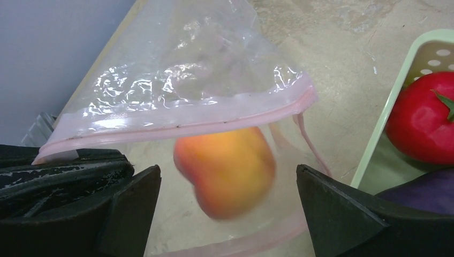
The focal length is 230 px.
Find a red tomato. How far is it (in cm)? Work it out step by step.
Location: (420, 125)
Edge pixels: (419, 78), (419, 160)
Apparent size = 160 - 78 = 82 px
Actual size ≈ 6.9 cm
Distance = focal length · actual size / apparent size = 230 · 6.9 / 82 = 19.4 cm
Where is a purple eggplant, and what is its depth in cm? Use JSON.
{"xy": [424, 194], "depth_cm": 17.9}
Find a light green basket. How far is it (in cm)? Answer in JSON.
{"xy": [386, 169], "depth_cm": 23.7}
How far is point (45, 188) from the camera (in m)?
0.087
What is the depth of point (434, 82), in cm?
18.7
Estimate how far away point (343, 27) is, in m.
0.284
